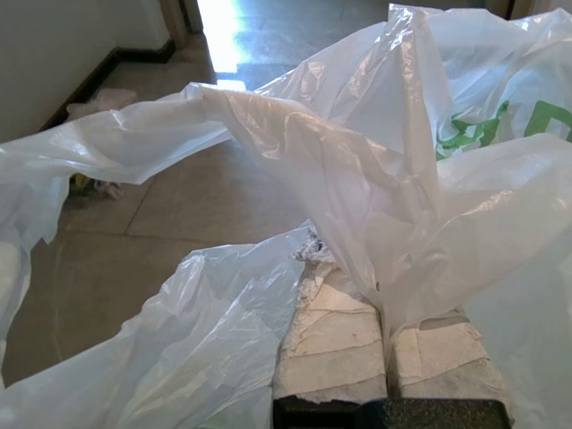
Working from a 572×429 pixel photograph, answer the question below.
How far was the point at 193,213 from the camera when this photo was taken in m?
1.073

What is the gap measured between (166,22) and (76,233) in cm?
88.8

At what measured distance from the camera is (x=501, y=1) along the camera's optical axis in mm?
1374

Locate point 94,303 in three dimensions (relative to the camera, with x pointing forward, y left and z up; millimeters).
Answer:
(925, 389, -181)

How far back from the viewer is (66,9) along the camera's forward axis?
1.355 meters

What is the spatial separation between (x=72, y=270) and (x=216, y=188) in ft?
1.213

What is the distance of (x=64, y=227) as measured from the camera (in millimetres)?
1063

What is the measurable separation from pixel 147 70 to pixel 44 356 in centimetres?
106.4

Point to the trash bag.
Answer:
(500, 197)

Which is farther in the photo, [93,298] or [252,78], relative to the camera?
[252,78]

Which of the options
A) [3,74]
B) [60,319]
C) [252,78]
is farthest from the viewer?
[252,78]

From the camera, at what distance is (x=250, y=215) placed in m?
1.050

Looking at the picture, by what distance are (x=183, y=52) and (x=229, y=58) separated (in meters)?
0.188

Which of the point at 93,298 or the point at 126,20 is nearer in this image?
the point at 93,298

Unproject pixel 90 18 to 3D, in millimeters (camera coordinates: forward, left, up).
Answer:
(1463, 627, 633)

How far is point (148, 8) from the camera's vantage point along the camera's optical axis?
58.86 inches

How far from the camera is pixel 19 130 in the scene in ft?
3.999

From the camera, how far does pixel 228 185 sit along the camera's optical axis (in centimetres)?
112.9
